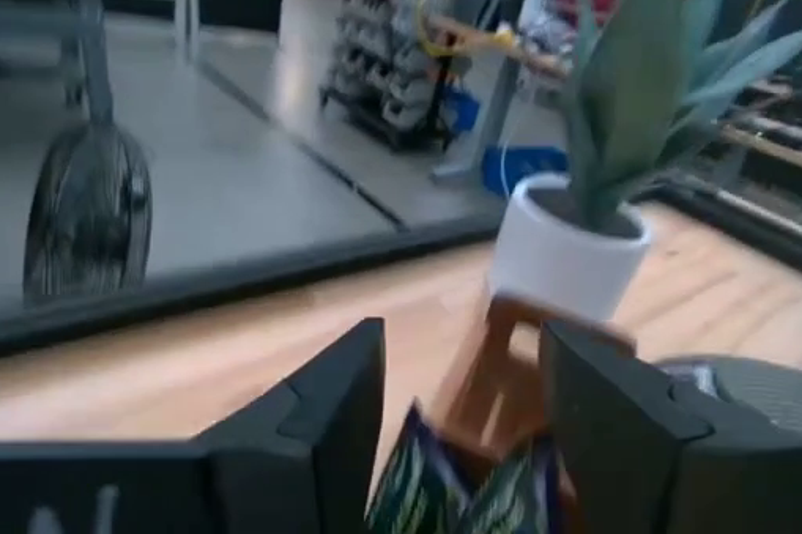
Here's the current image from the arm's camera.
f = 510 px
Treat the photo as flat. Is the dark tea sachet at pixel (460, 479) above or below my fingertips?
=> Below.
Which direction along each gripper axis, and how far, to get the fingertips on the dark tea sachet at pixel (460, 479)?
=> Right by 0.002 m, then down by 0.060 m, then forward by 0.024 m.
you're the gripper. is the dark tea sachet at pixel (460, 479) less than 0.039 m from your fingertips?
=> No.
